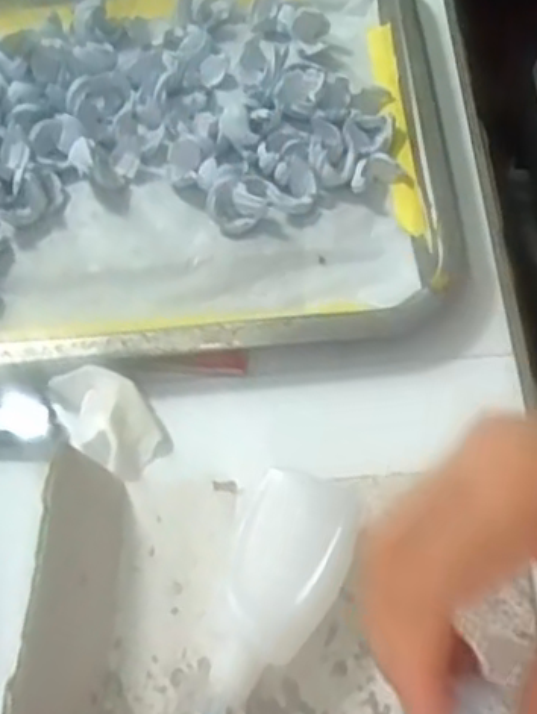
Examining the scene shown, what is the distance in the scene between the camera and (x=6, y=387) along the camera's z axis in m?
0.396

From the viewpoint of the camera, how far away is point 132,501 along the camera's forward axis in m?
0.366

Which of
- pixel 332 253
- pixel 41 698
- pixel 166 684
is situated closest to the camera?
pixel 41 698

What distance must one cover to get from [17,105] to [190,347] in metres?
0.172

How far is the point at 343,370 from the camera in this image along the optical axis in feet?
1.285

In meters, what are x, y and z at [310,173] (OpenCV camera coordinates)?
(0.020, -0.088, 0.432)

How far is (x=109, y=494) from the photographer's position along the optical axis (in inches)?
14.04

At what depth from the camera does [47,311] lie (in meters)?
0.423

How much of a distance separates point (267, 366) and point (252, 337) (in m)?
0.015

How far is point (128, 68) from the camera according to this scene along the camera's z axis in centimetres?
49.2

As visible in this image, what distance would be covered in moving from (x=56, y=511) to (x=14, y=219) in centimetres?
17.7

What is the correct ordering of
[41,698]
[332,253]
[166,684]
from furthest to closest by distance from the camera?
[332,253] > [166,684] > [41,698]

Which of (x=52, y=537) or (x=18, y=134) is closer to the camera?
(x=52, y=537)

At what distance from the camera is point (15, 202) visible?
44.7cm

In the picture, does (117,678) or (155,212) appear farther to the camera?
(155,212)

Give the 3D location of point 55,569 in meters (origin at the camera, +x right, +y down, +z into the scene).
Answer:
(-0.072, 0.072, 0.320)

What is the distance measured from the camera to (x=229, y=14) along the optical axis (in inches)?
20.10

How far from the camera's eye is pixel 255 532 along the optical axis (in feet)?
1.081

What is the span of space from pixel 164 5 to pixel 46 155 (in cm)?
13.3

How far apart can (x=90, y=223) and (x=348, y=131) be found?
0.135 metres

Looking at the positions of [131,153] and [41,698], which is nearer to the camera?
[41,698]

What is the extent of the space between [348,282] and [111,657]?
7.36 inches

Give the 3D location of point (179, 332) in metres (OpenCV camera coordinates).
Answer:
(-0.038, -0.011, 0.393)
